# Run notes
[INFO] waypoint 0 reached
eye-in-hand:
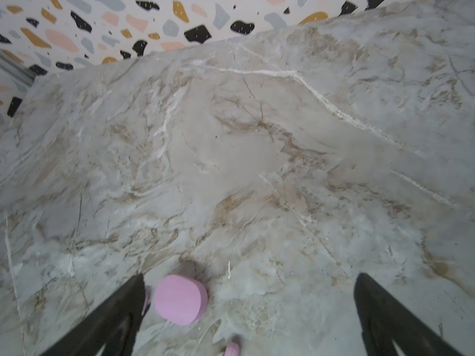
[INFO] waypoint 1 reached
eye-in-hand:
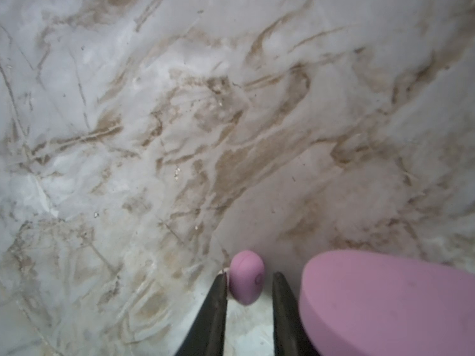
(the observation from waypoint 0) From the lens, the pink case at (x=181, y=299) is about 23.2 centimetres away.
